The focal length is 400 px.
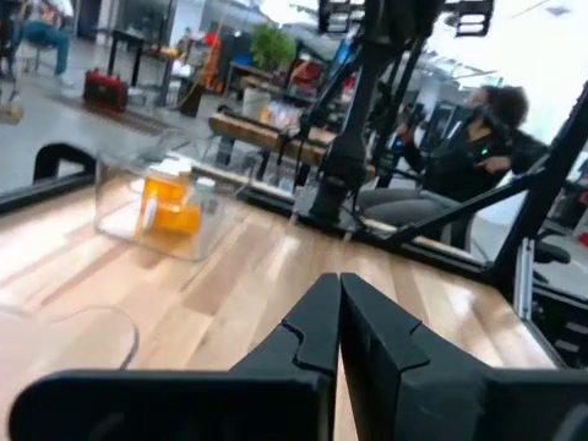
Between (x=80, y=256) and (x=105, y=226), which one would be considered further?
(x=105, y=226)

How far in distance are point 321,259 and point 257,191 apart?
254 mm

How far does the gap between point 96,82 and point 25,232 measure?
5.389 metres

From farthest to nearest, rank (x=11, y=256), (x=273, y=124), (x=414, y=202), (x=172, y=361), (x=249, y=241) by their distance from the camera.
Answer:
(x=273, y=124)
(x=414, y=202)
(x=249, y=241)
(x=11, y=256)
(x=172, y=361)

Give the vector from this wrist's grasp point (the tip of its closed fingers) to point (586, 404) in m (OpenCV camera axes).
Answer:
(0.013, -0.003, -0.074)

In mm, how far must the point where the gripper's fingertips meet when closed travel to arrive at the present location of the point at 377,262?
606

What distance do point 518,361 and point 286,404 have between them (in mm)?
587

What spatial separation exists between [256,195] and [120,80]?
5099 mm

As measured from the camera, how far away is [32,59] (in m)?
4.937

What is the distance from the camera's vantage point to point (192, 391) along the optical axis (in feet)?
0.116

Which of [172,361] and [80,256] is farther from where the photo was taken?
[80,256]

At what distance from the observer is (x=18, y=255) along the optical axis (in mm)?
413

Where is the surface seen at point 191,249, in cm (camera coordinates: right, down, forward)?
(-13.6, 3.8, 53.2)

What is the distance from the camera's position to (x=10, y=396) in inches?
10.54

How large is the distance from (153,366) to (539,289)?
2.412 feet

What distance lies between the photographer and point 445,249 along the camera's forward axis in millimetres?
811

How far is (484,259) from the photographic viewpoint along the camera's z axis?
31.49 inches

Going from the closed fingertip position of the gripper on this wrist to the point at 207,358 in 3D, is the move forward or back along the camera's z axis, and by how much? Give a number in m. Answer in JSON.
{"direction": "forward", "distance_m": 0.247}

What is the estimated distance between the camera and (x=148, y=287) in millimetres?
430

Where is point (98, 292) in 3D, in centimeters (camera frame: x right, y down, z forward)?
(-19.3, 7.1, 39.7)

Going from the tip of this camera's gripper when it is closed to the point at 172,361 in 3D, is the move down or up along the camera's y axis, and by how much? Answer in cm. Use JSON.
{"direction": "down", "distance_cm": 10.1}

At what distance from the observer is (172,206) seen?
1.741 feet

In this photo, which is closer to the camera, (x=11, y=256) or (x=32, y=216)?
(x=11, y=256)

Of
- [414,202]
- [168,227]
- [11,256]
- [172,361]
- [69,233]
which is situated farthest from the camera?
[414,202]

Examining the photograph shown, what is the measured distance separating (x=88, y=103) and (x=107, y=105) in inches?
8.76

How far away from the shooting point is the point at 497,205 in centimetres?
74.1

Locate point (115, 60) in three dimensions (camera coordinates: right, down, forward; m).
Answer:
(-2.292, -2.058, 5.174)
